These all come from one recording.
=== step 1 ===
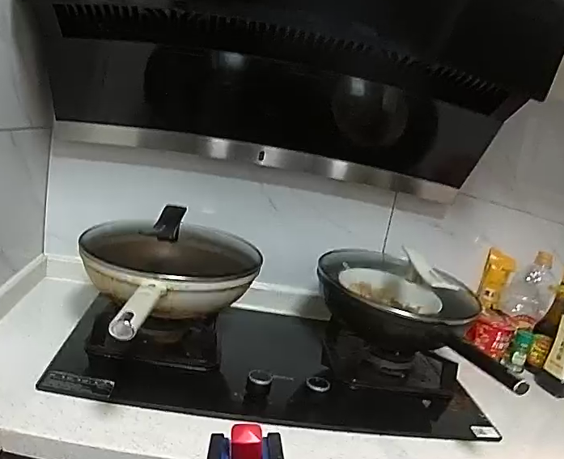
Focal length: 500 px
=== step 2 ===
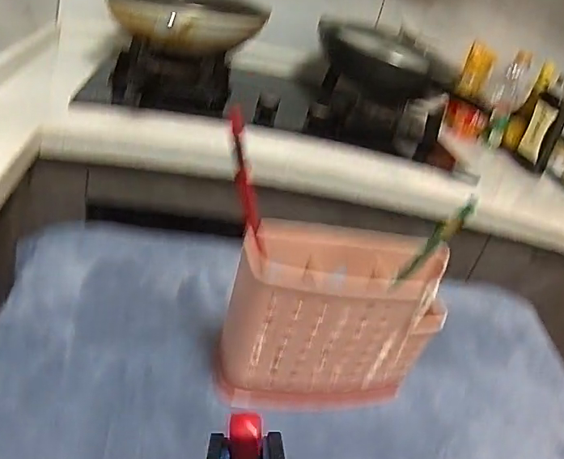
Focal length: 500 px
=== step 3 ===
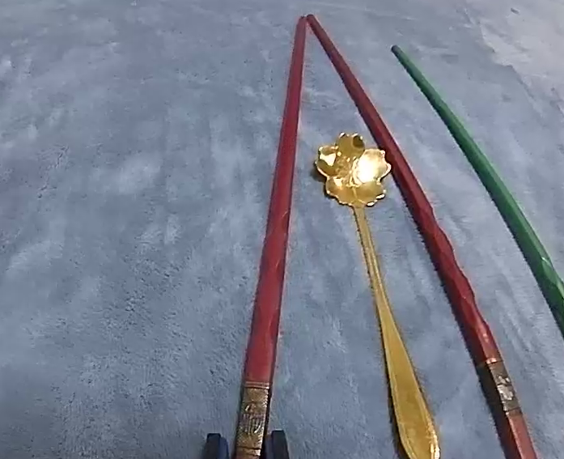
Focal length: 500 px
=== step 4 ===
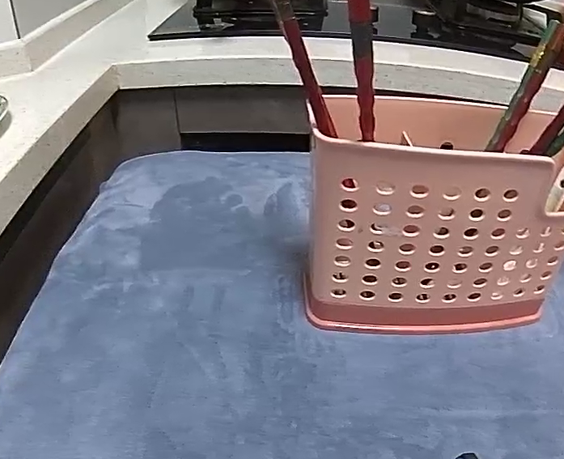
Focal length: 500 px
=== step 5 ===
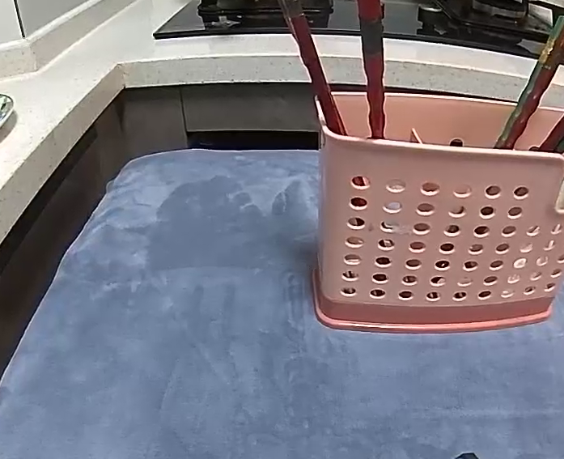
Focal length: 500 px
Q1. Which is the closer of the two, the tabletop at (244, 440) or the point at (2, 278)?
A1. the tabletop at (244, 440)

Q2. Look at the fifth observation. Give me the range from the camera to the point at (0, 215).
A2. 38.7 centimetres

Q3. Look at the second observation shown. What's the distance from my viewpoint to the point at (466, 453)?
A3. 42.9 centimetres

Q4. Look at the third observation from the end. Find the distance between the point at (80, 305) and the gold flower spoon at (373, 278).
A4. 9.2 centimetres

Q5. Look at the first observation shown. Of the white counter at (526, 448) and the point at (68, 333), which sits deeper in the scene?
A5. the point at (68, 333)

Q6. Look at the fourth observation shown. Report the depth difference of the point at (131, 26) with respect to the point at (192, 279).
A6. 43.9 centimetres

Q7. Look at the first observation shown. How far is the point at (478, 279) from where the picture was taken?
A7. 120.4 centimetres

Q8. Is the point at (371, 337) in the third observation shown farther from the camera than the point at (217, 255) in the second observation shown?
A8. no

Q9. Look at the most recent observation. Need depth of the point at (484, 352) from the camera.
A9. 31.7 centimetres

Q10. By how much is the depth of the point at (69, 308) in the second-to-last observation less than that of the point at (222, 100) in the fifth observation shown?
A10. 32.7 centimetres

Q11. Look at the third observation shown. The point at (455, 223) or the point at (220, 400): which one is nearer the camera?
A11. the point at (220, 400)

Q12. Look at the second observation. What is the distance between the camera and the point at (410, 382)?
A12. 49.3 centimetres

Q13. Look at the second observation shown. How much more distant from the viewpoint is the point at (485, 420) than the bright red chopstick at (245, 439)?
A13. 36.4 centimetres

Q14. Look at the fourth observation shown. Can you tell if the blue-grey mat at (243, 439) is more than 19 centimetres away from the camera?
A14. yes

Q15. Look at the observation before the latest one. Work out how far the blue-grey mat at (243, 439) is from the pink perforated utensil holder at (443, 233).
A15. 17.0 centimetres

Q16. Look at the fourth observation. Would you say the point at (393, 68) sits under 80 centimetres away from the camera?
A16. yes

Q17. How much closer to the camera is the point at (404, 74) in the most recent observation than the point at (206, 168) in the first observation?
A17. 46.0 centimetres

